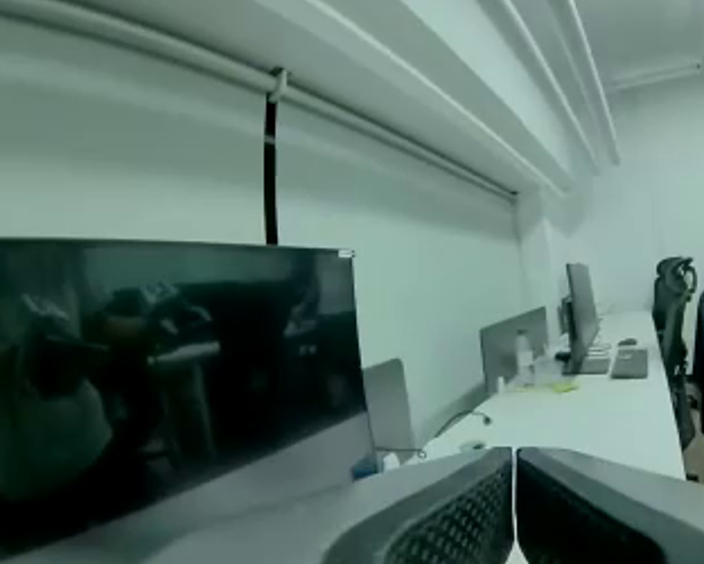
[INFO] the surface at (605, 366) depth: 102.1 centimetres
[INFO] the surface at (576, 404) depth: 79.5 centimetres
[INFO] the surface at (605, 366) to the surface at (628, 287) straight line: 175.2 centimetres
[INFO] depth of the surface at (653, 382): 75.7 centimetres
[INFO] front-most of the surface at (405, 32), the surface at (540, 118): The surface at (405, 32)
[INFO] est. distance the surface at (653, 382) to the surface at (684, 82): 289.2 centimetres
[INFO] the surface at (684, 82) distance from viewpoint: 168.5 centimetres
